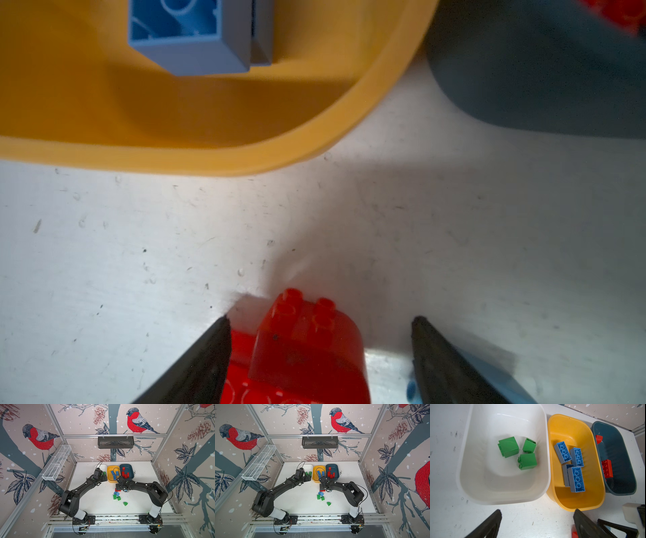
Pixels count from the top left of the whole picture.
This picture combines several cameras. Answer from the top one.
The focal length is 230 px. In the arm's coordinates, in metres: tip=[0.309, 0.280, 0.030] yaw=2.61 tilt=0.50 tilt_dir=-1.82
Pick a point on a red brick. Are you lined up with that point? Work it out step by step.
Red brick: at (308, 335)
Spot straight below the gripper: (319, 328)
Gap right in the picture: about -0.003 m
Gap up in the picture: about 0.002 m
Picture right, in the arm's axes = (cos(yaw), sin(yaw)) = (cos(2.61), sin(2.61)) = (-0.862, 0.507)
Picture up, in the arm's axes = (-sin(yaw), cos(yaw)) = (-0.507, -0.862)
Move = gap right * picture right + gap up * picture up = -0.003 * (-0.862, 0.507) + 0.002 * (-0.507, -0.862) = (0.002, -0.003) m
Target = tip + move = (0.309, 0.280) + (0.002, -0.003) = (0.311, 0.277) m
Length of the move = sqrt(0.002^2 + (-0.003)^2) = 0.004 m
Lined up (within 0.02 m)? 0.004 < 0.02, so yes
